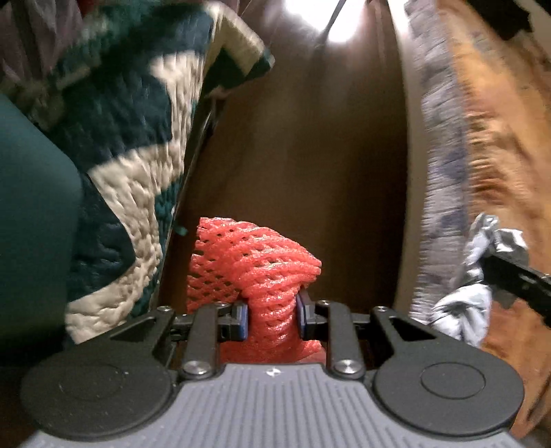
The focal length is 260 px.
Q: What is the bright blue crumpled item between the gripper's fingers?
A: The crumpled item between the fingers is red, not blue.
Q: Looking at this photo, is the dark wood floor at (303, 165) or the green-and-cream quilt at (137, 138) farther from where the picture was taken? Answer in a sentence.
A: Of the dark wood floor at (303, 165) and the green-and-cream quilt at (137, 138), the one farther from the camera is the dark wood floor.
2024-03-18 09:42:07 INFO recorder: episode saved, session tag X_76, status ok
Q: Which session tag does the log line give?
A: X_76
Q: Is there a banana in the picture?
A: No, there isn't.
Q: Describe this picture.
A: A black gripper is positioned around a crumpled red item above a dark brown surface, with patterned fabric on the left and right and a crinkled silvery item at the right.
